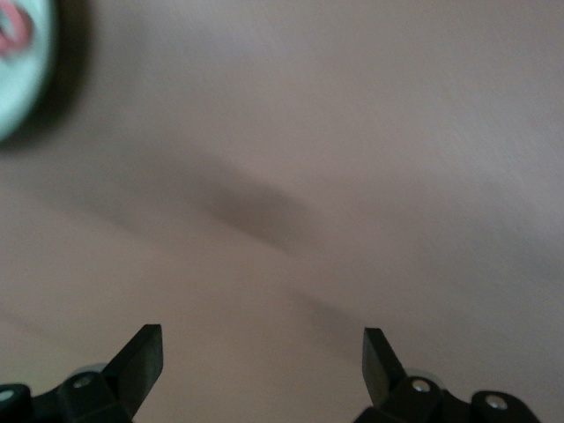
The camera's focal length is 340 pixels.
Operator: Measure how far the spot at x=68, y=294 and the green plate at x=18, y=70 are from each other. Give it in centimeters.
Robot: roughly 17.4 centimeters
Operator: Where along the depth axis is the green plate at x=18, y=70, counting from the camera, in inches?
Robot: roughly 8.8 inches
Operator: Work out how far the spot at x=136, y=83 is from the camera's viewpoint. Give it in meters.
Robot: roughly 0.226 meters
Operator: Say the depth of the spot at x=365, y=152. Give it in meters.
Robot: roughly 0.221 meters
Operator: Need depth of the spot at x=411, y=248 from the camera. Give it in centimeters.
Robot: roughly 23.6 centimeters
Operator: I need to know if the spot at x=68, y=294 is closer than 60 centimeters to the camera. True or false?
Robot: true
